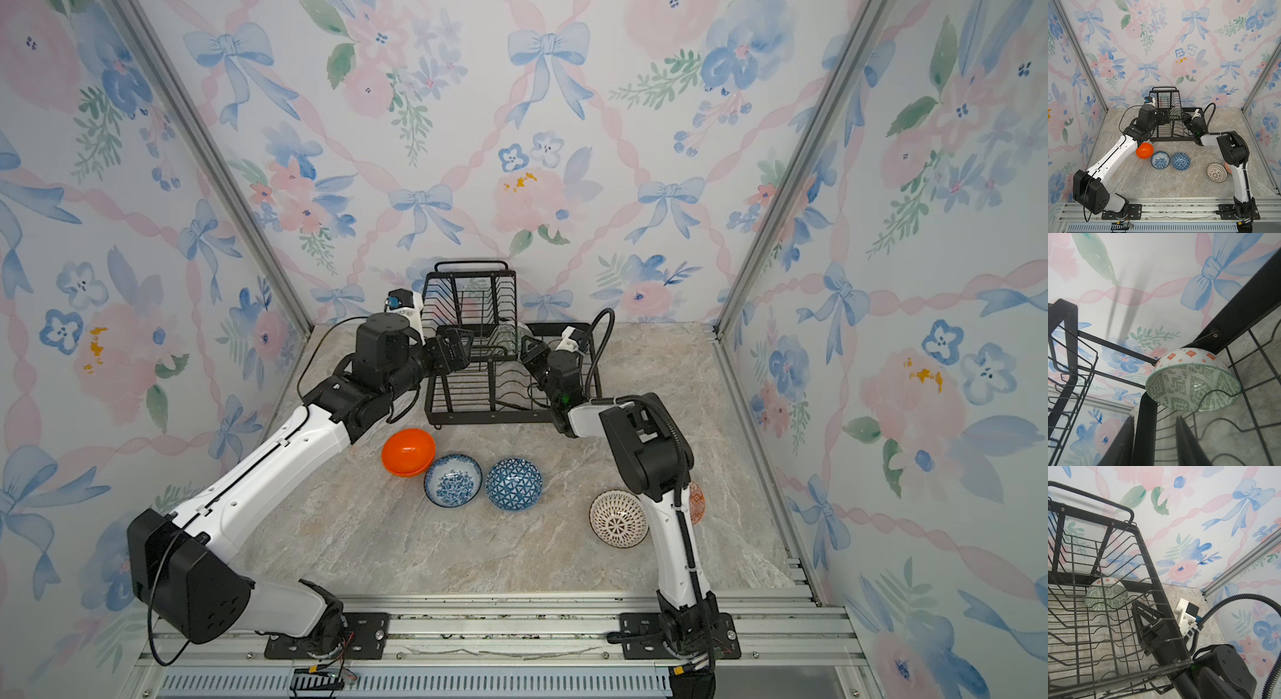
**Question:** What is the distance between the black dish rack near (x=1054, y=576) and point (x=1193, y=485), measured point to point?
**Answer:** Roughly 42.0 cm.

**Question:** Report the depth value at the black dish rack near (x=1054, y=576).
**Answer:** The camera is 34.2 cm from the black dish rack near (x=1054, y=576).

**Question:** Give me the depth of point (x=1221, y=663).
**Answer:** It's roughly 25.4 cm from the lens.

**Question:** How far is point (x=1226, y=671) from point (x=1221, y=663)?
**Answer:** 1.1 cm

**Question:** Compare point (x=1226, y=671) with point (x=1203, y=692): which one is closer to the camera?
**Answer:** Point (x=1203, y=692), by the look of it.

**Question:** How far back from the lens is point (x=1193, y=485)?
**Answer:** The camera is 44.0 cm from point (x=1193, y=485).

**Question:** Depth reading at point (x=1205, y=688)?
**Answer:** Around 9.5 cm.

